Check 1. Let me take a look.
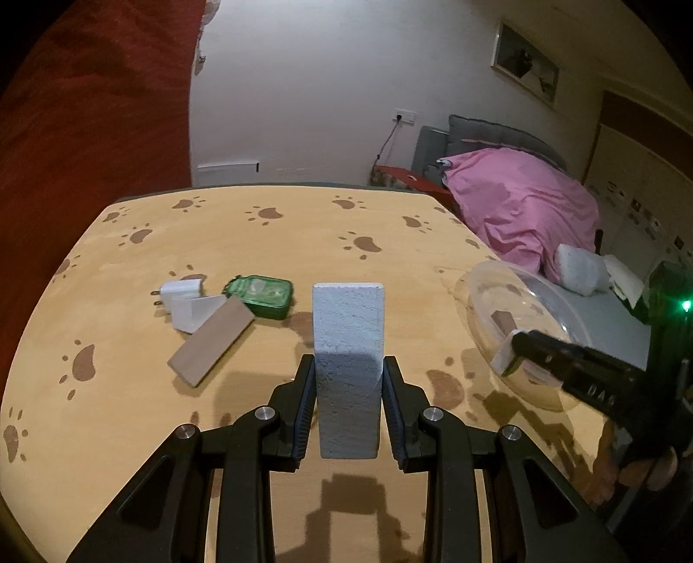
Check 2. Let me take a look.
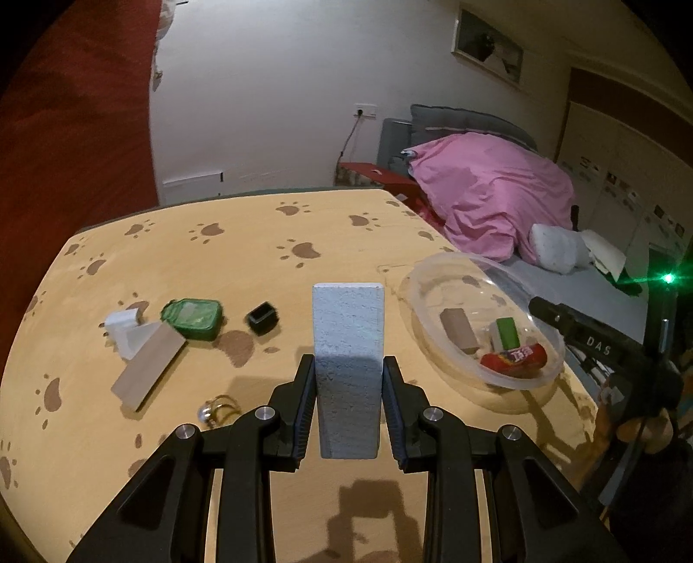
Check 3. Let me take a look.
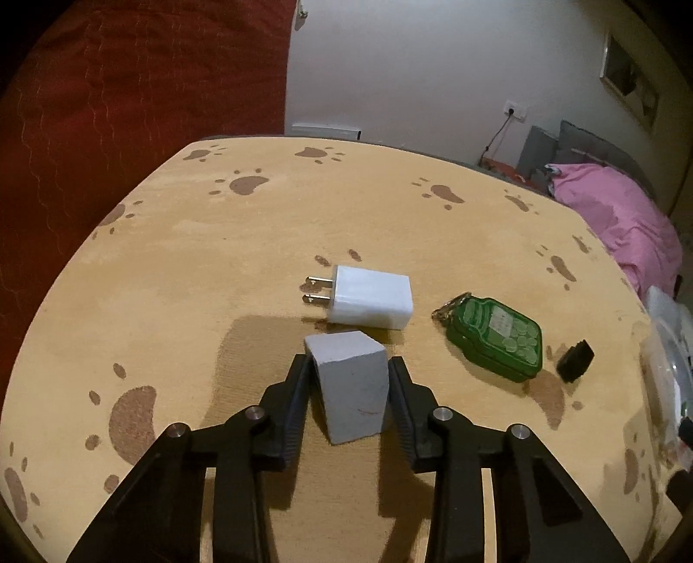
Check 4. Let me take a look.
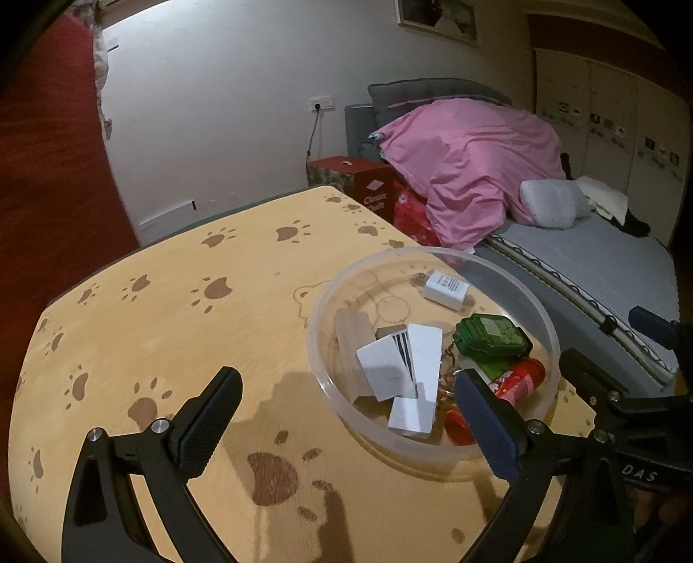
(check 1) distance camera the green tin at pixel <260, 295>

25.0 cm.

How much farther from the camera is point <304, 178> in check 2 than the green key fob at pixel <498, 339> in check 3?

154.1 cm.

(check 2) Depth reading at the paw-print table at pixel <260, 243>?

37.5 cm.

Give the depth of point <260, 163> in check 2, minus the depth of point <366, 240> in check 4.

112.5 cm.

